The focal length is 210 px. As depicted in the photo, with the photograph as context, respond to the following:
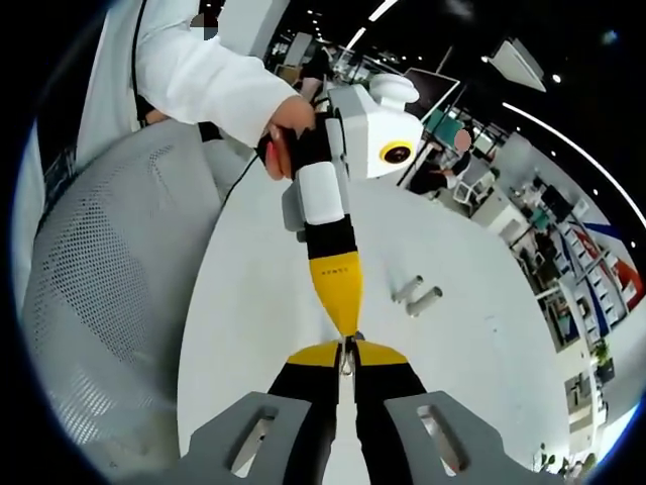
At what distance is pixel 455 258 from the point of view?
504mm

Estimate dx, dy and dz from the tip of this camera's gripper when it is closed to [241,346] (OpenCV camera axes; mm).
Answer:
(-106, 46, 73)

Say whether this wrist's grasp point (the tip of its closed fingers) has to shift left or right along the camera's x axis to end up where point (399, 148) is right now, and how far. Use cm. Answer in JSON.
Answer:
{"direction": "right", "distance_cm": 4.4}

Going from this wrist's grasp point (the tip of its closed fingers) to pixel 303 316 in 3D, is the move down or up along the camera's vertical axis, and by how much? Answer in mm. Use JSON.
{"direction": "down", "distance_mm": 24}

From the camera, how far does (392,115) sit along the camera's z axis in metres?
0.122

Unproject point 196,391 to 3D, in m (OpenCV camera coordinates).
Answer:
(-0.140, 0.144, 0.143)

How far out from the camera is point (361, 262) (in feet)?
1.168

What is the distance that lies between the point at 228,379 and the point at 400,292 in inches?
10.42

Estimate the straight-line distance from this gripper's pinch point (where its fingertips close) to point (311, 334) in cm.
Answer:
12.7

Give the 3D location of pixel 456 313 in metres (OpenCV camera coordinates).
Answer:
(0.240, 0.133, 0.364)

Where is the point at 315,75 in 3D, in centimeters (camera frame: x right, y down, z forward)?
(-30.8, -257.5, 244.5)

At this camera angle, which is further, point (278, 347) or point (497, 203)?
point (497, 203)

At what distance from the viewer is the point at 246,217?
1.053 feet

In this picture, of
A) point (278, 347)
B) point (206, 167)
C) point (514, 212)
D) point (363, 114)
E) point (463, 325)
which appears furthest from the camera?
point (514, 212)

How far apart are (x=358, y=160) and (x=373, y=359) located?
0.136 metres

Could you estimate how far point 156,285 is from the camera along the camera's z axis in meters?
0.180

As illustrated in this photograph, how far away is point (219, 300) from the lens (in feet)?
0.723

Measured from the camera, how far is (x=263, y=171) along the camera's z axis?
0.422 m

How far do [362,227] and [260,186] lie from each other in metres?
0.217

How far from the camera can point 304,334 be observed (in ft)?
0.776

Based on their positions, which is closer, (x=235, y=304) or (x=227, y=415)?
(x=227, y=415)

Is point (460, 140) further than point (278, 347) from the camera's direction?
Yes

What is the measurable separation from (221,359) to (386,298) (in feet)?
0.815

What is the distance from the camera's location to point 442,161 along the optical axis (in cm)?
207.1

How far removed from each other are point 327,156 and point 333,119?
0.027 metres

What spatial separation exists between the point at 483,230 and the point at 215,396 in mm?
1033

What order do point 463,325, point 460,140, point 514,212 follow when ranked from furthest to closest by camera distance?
point 514,212 > point 460,140 > point 463,325
